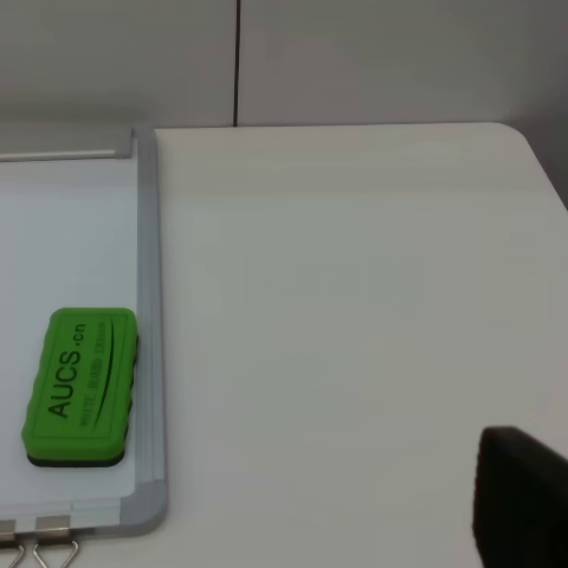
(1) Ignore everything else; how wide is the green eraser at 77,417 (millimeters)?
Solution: approx. 58 millimeters
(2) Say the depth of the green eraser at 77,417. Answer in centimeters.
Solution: approx. 41.8 centimeters
